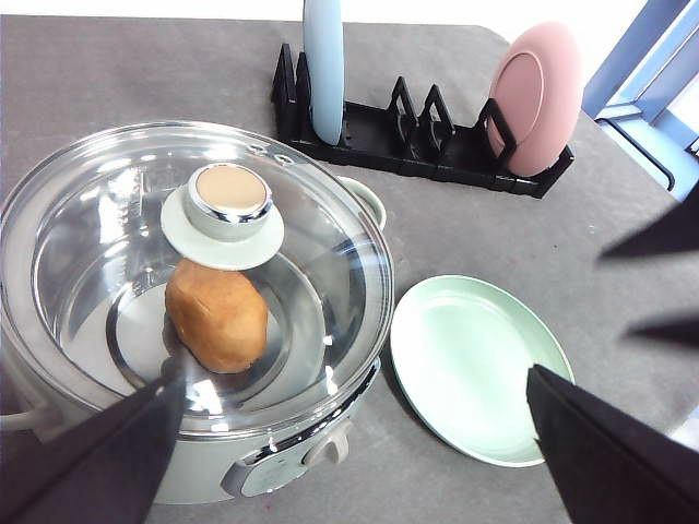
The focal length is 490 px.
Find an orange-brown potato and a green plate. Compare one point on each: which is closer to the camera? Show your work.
Orange-brown potato: at (216, 310), depth ≈ 33.7 cm
Green plate: at (466, 343), depth ≈ 53.1 cm
Compare the depths: 33.7 < 53.1
Closer: orange-brown potato
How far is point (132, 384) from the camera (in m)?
0.370
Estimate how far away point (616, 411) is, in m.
0.101
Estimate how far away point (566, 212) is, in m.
0.763
